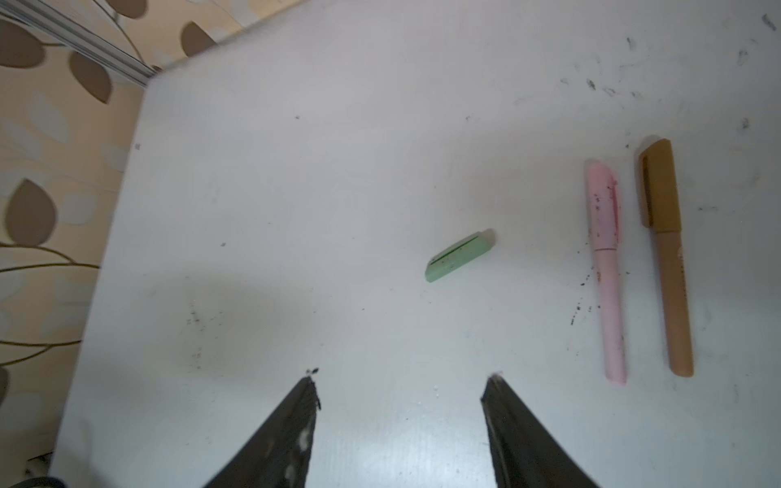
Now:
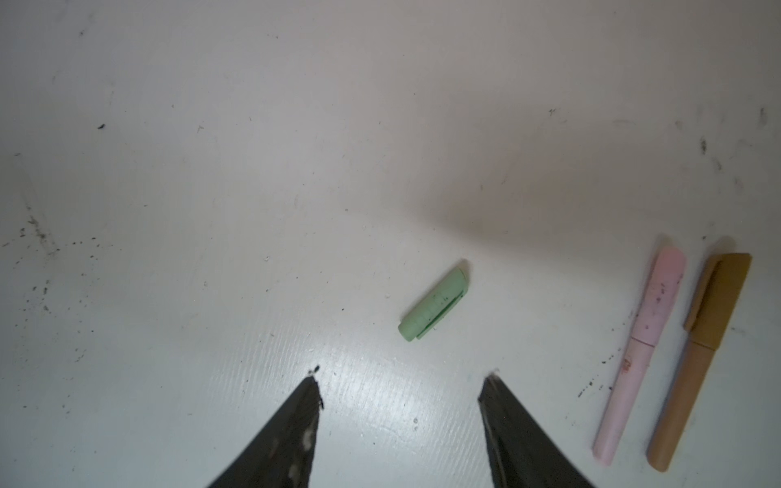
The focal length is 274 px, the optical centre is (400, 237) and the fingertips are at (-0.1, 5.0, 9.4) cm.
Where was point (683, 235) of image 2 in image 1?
[606, 151]
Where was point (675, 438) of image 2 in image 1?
[686, 335]
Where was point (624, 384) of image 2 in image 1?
[604, 295]
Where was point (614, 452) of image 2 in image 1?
[625, 367]
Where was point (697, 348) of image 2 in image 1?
[662, 236]
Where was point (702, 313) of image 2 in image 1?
[651, 204]
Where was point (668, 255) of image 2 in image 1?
[593, 170]
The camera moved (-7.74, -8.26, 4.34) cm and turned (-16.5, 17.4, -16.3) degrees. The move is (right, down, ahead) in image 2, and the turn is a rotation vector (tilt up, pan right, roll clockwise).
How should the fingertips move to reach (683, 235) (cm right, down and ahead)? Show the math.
In image 1: (606, 151)
Lens distortion: small
With the camera's turn undone = (606, 151) rotated by (16.5, -17.4, 16.3) degrees = (535, 128)
Disparity in x = 535 − 683 = -148 px
Pixels from centre = 535 − 400 = 135 px
Depth = (focal length × move right − pixels from centre × move ahead) ÷ disparity = (274 × (-7.74) − 135 × 4.34) ÷ (-148) = (-2120.76 − 585.9) ÷ (-148) = -2706.66 ÷ (-148) = 18.3 cm
Right of the camera = (x − centre x) × depth ÷ focal length = (683 − 400) × 18.3 ÷ 274 = 18.9 cm
Down from the camera = (y − centre y) × depth ÷ focal length = (235 − 237) × 18.3 ÷ 274 = -0.1 cm
From the fingertips = (right, down, depth) − fingertips = (18.9, -0.1, 18.3) − (-0.1, 5.0, 9.4) = (19.0, -5.1, 8.9) cm
Would the fingertips close on that exact spot? no
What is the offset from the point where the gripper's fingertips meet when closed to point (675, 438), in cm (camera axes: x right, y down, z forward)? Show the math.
In image 1: (686, 335)
Lens distortion: small
With the camera's turn undone = (686, 335) rotated by (16.5, -17.4, 16.3) degrees = (521, 288)
Disparity in x = 521 − 675 = -154 px
Pixels from centre = 521 − 400 = 121 px
Depth = (focal length × move right − pixels from centre × move ahead) ÷ disparity = (274 × (-7.74) − 121 × 4.34) ÷ (-154) = (-2120.76 − 525.14) ÷ (-154) = -2645.9 ÷ (-154) = 17.2 cm
Right of the camera ≈ 17.3 cm
Down from the camera ≈ 11.9 cm
From the fingertips = (right, down, depth) − fingertips = (17.3, 11.9, 17.2) − (-0.1, 5.0, 9.4) = (17.4, 6.9, 7.8) cm
Would the fingertips close on that exact spot? no
